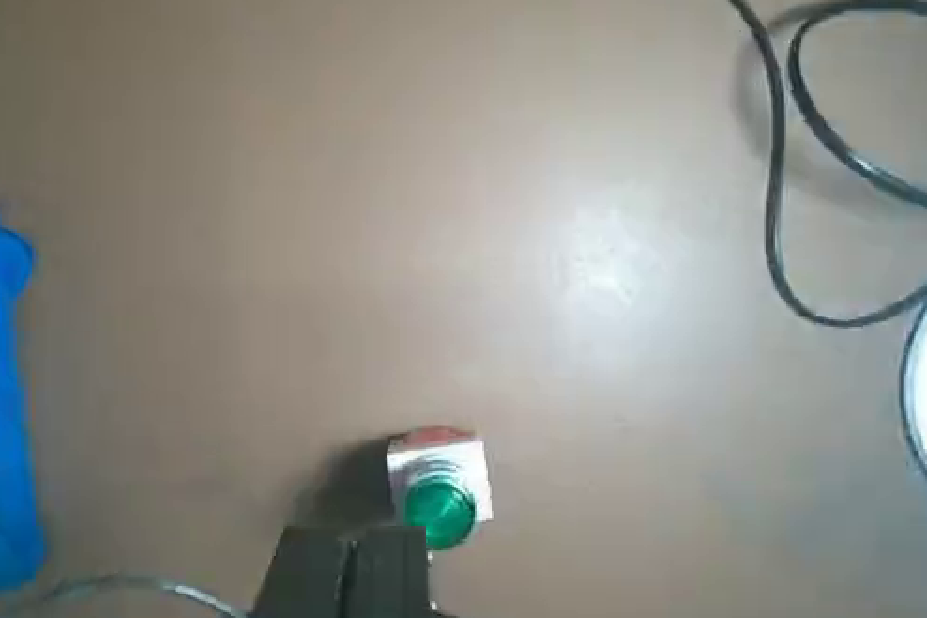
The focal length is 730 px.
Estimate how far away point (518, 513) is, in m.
0.321
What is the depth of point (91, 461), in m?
0.326
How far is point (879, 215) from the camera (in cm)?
30.4
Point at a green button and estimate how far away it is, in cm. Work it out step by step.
Location: (440, 504)
Endpoints: (414, 485), (465, 536)
Size in the image = √((465 − 414)² + (536 − 485)²) = 72 px
True size ≈ 2.4 cm
Distance = focal length × true size / size in the image = 730 × 2.4 / 72 = 24.3 cm
